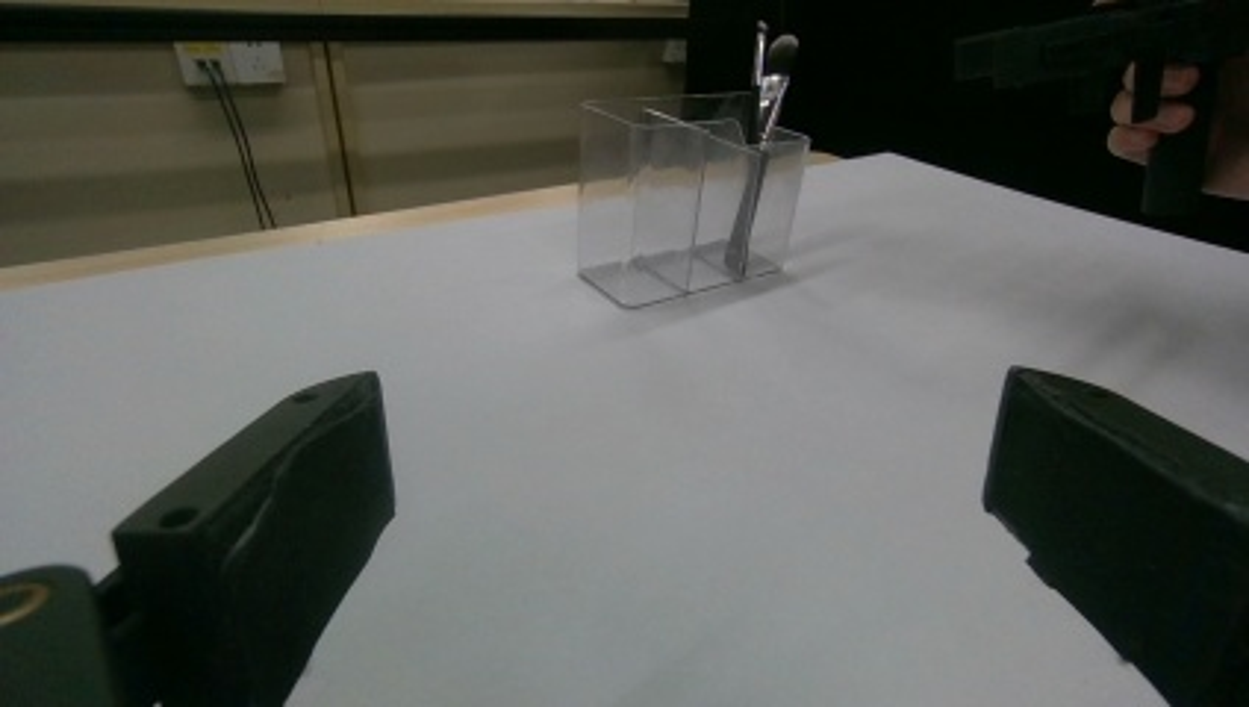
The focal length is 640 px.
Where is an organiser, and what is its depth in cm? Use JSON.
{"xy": [687, 198], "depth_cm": 33.8}
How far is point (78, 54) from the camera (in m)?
1.069
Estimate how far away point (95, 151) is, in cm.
113.5
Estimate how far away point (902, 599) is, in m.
0.204
